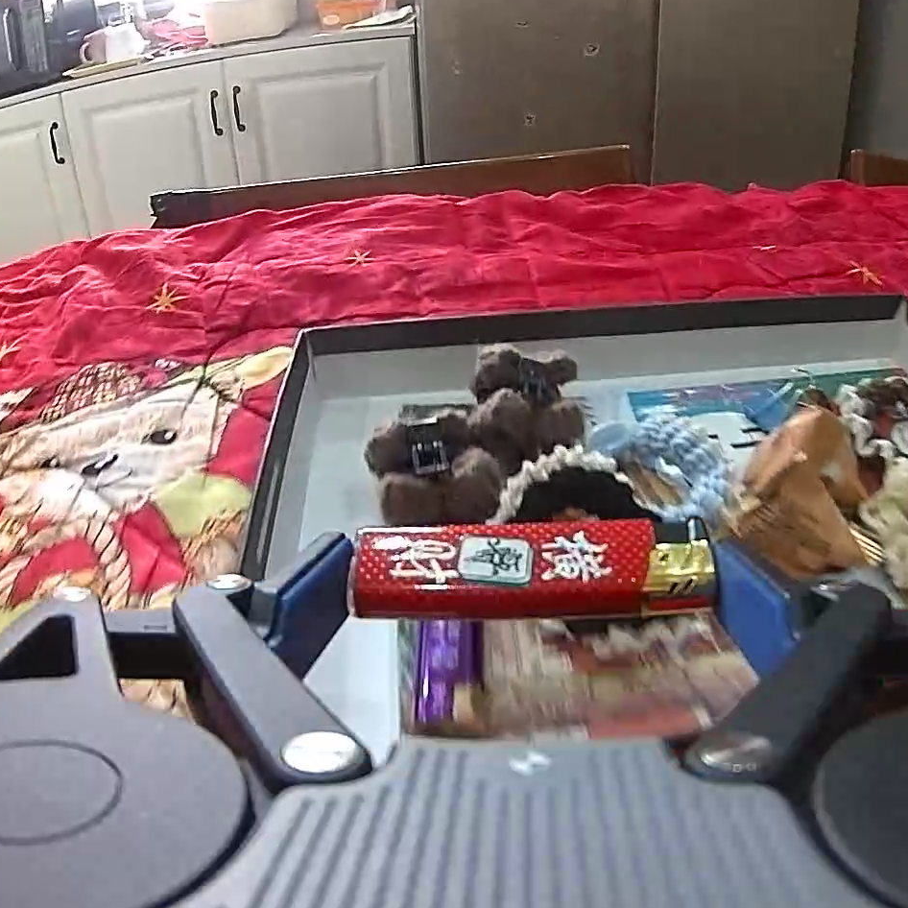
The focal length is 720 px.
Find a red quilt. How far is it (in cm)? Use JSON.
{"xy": [72, 420], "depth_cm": 32.4}
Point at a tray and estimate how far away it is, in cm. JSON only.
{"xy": [349, 382], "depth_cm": 32.8}
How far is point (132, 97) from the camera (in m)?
1.45
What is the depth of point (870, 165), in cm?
67.3
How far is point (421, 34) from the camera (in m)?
1.23
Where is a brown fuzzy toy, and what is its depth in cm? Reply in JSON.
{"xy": [462, 494], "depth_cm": 24.4}
